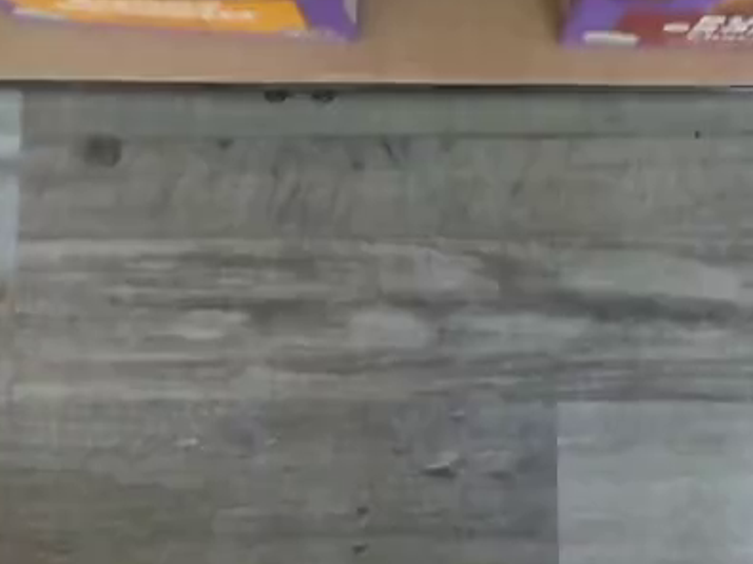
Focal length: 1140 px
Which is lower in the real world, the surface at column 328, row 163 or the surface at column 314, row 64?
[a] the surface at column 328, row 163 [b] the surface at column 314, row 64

a

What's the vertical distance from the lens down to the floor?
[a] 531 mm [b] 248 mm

a

